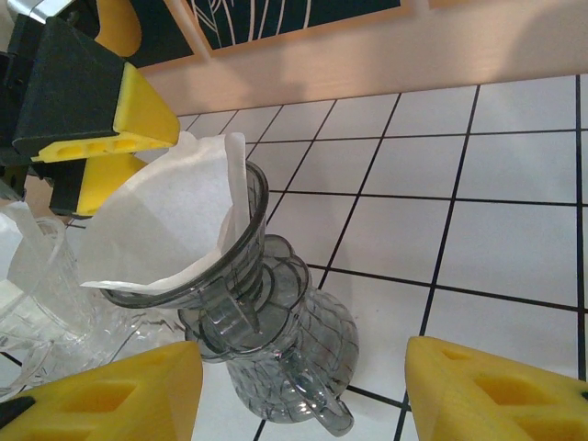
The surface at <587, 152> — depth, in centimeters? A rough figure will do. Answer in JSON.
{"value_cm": 33}
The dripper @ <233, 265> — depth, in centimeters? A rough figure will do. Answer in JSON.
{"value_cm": 16}
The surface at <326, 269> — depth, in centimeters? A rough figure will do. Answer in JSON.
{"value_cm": 36}
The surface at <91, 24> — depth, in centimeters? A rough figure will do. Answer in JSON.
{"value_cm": 23}
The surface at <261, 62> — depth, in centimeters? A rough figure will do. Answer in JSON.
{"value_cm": 57}
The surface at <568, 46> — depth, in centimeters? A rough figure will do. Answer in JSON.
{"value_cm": 39}
